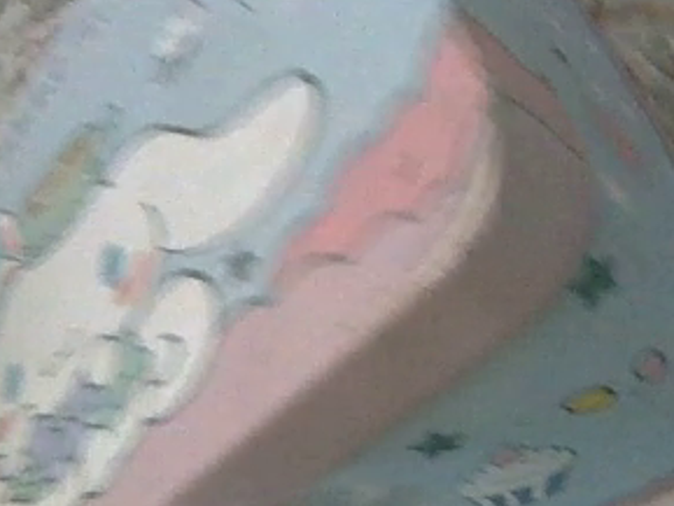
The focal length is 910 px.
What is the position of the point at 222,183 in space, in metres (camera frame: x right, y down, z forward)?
(-0.016, -0.009, 0.125)

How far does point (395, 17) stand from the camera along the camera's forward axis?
0.108m

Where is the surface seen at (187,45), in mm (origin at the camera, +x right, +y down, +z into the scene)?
(-24, -33, 148)

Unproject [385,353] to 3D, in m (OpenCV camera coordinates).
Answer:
(0.005, 0.011, 0.096)

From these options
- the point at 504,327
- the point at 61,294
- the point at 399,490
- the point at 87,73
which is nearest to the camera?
the point at 504,327

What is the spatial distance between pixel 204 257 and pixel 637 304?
0.179ft

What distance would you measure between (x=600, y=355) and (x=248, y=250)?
0.144 feet

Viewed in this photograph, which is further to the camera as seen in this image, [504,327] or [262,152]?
[262,152]

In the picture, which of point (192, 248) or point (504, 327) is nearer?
point (504, 327)

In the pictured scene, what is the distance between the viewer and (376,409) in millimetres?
103

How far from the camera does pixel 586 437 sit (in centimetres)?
12.1

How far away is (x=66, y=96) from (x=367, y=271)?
109mm

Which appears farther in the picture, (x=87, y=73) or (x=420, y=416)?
(x=87, y=73)

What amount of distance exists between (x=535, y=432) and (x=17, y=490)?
3.23 inches

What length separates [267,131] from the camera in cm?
12.1

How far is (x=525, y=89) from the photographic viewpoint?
0.329 feet

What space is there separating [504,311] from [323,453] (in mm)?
29

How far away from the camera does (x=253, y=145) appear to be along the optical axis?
12.2 cm

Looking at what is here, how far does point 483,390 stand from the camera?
105 mm

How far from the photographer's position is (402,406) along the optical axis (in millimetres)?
103

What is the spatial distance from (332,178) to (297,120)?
13 millimetres

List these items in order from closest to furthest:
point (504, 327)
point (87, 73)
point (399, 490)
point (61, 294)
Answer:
point (504, 327)
point (399, 490)
point (61, 294)
point (87, 73)

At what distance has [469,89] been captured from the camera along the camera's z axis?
0.094 meters
